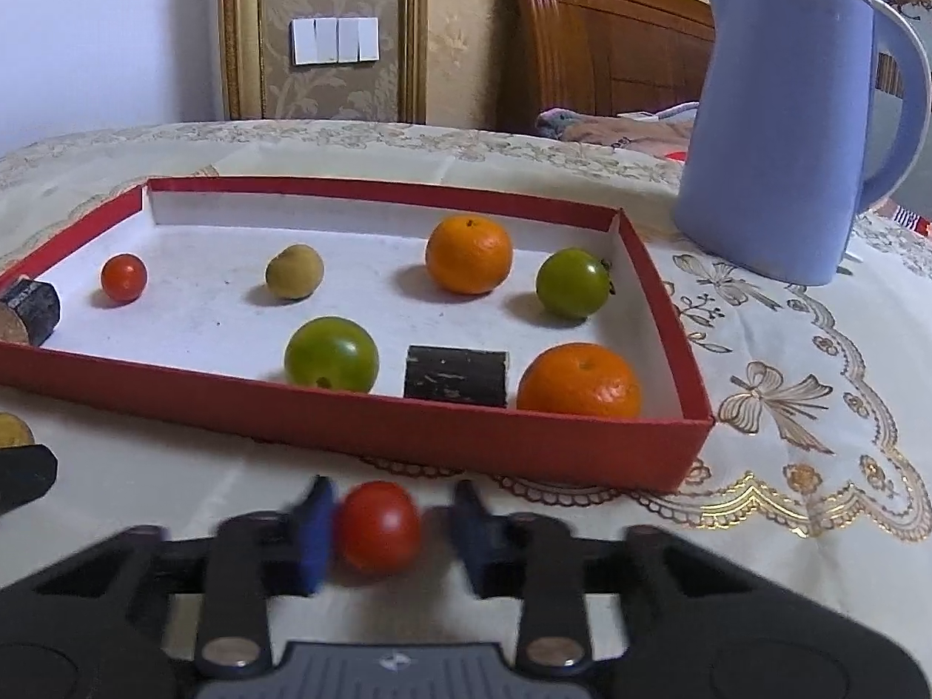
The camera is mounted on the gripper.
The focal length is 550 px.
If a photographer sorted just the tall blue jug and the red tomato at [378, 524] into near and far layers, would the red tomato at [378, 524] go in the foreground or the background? The foreground
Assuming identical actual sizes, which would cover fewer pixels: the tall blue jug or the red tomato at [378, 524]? The tall blue jug
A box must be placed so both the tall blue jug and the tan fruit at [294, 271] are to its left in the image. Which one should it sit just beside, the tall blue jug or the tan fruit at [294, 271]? The tall blue jug
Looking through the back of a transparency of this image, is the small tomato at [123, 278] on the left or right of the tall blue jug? Right
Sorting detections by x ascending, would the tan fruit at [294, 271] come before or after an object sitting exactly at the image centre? Before
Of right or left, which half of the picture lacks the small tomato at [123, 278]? Right
